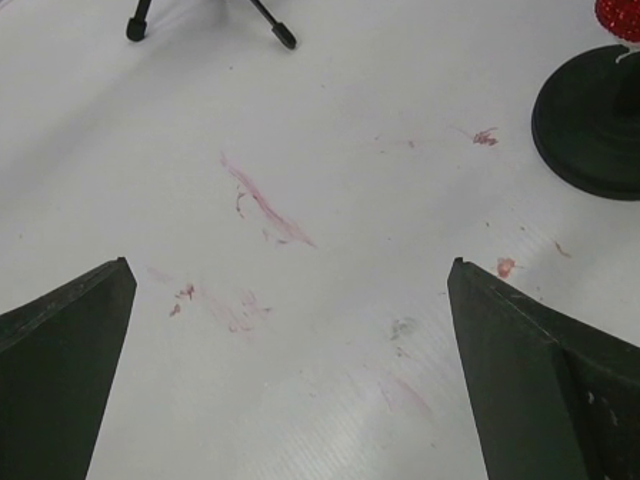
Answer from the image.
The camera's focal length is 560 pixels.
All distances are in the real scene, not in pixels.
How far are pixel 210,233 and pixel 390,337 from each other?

Approx. 5.9 in.

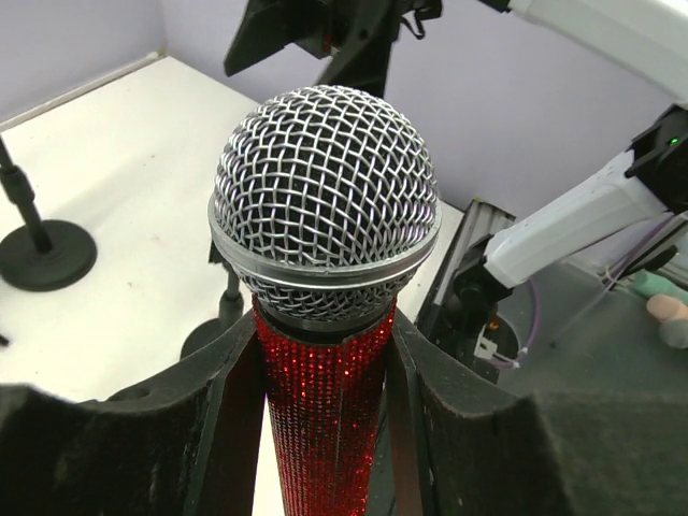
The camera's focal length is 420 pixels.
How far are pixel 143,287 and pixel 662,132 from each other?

Approx. 23.8 in.

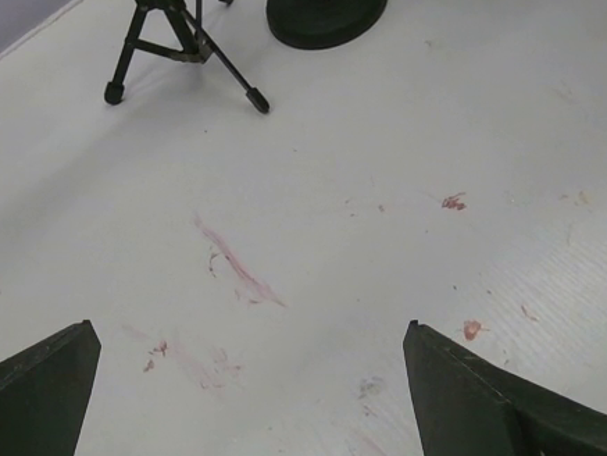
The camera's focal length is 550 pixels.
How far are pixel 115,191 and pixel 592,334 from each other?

Approx. 14.6 in.

